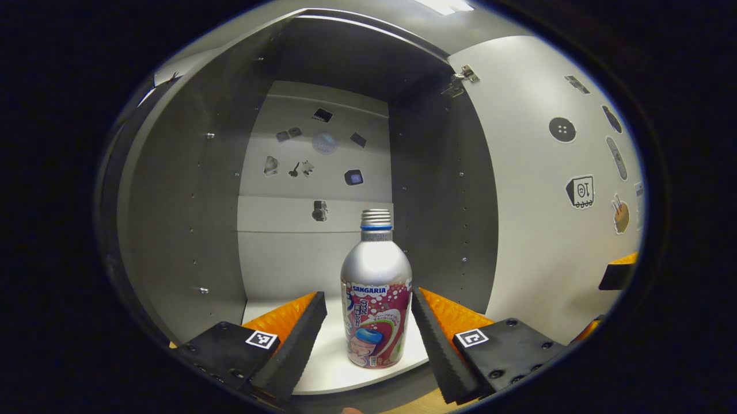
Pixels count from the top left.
<question>In this picture, how far from the camera is the bottle @ column 376, row 299? Round it.</question>
<answer>5 inches.</answer>
<question>In this picture, how far from the camera is the spot at column 228, row 300? Round it.</question>
<answer>7 inches.</answer>
<question>In this picture, how far from the camera is the spot at column 384, row 349? Round it.</question>
<answer>5 inches.</answer>
<question>In this picture, how far from the camera is the spot at column 502, row 236? Round it.</question>
<answer>8 inches.</answer>
<question>In this picture, how far from the camera is the spot at column 439, row 267? Round it.</question>
<answer>12 inches.</answer>
<question>In this picture, how far from the camera is the spot at column 468, row 255? Round it.</question>
<answer>10 inches.</answer>
<question>Give me the direct distance from the bottle @ column 376, row 299 to the spot at column 502, row 236. Round it.</question>
<answer>8 inches.</answer>
<question>Range to the spot at column 249, row 283? Round it.</question>
<answer>11 inches.</answer>
